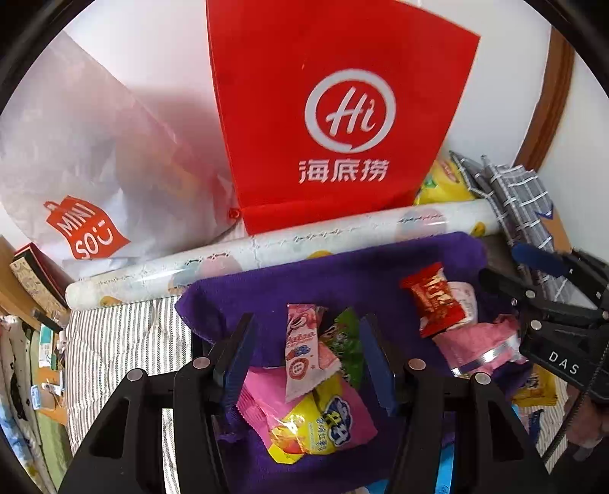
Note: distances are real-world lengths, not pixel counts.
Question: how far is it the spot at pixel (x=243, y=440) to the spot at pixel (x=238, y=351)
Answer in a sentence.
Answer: The spot at pixel (x=238, y=351) lies at a distance from the spot at pixel (x=243, y=440) of about 5 in.

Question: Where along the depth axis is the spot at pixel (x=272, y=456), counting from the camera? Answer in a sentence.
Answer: Relative to the camera, the spot at pixel (x=272, y=456) sits at a depth of 5 in.

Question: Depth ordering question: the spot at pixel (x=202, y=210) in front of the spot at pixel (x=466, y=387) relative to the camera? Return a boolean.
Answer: false

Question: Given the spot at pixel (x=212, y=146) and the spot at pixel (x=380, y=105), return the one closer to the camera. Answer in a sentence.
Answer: Of the spot at pixel (x=212, y=146) and the spot at pixel (x=380, y=105), the camera is closer to the spot at pixel (x=380, y=105).

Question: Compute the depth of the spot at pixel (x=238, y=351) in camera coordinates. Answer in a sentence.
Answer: The camera sees the spot at pixel (x=238, y=351) at a depth of 3 in.

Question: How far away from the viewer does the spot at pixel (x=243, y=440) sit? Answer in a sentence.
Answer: Looking through the camera, the spot at pixel (x=243, y=440) is about 6 in away.

